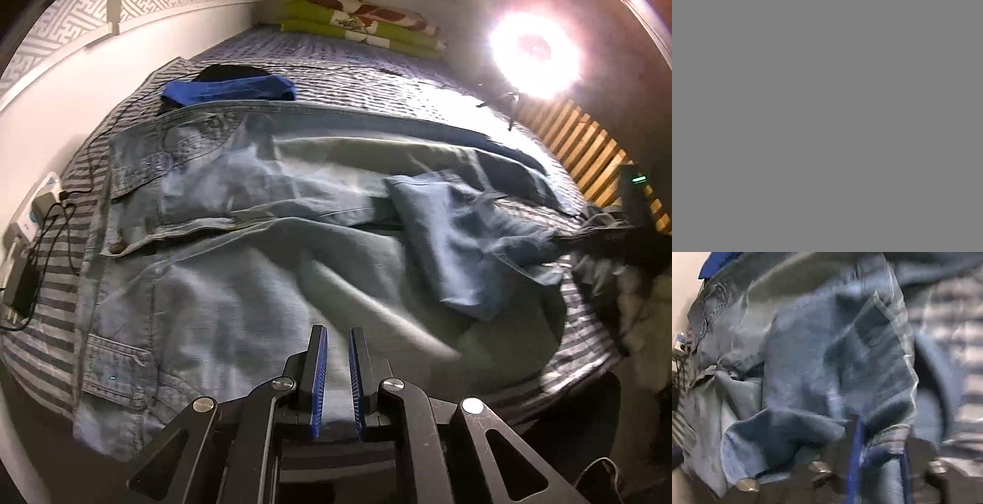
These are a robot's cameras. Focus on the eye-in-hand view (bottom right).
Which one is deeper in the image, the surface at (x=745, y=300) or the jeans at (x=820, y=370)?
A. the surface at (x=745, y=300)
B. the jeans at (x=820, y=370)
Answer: A.
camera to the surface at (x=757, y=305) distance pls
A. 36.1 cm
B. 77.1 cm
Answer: A.
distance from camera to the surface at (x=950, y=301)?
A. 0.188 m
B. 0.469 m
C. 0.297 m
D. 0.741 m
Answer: A.
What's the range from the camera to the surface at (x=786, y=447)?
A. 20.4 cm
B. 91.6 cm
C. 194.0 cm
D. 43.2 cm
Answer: A.
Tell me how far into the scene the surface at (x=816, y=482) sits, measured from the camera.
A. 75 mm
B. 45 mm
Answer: A.
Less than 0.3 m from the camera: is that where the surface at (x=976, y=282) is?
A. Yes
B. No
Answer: A.
